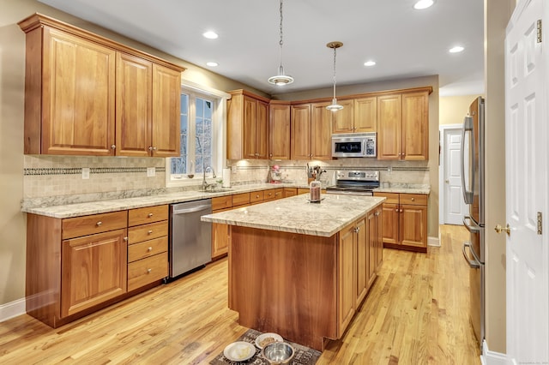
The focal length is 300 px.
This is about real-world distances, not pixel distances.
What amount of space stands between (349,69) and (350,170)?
1778 millimetres

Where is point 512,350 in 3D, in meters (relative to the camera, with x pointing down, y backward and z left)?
(0.89, -1.60, -1.26)

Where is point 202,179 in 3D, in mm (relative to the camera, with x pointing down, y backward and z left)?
(-46, -4582, 1089)

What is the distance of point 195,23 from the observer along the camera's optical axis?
10.2ft

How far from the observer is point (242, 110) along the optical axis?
4969 mm

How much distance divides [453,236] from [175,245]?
16.4ft

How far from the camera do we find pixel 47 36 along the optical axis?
2.46 metres

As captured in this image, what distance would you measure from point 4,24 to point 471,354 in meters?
4.38

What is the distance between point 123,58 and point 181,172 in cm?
170

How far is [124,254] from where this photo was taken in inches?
111

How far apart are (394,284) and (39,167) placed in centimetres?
370

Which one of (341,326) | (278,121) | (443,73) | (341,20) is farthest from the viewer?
(278,121)

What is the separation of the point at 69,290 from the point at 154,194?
4.87 feet

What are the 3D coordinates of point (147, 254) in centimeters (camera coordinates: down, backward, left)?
(72, -304, 129)

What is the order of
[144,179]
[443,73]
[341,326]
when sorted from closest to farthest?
1. [341,326]
2. [144,179]
3. [443,73]

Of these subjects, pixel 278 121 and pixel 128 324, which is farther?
pixel 278 121

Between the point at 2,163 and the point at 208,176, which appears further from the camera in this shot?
the point at 208,176

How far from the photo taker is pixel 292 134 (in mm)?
5734

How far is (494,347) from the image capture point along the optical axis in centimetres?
189

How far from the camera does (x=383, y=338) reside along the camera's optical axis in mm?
2254

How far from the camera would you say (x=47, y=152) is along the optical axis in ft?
8.23

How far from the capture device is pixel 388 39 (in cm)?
350

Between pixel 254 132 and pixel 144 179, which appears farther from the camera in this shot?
pixel 254 132
